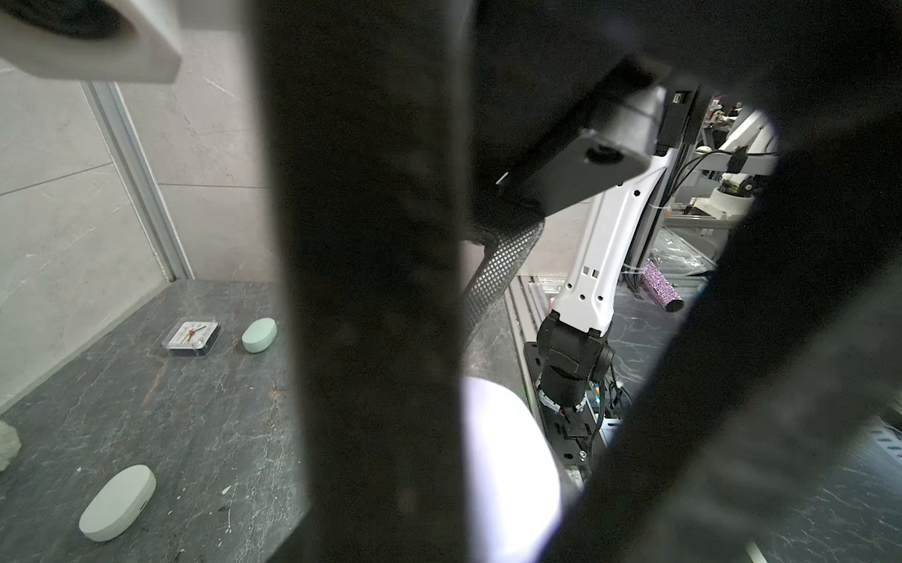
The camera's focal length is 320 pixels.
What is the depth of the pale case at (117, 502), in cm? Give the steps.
Actual size ≈ 4.6 cm
Edges: (101, 489), (136, 518)
Apparent size = √((136 - 101)² + (518 - 489)²) = 45 px
Depth = focal length · actual size / apparent size = 320 · 4.6 / 45 = 32.7 cm
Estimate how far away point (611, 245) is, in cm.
33.7
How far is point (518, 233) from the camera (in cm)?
11.6
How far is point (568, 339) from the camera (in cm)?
38.6
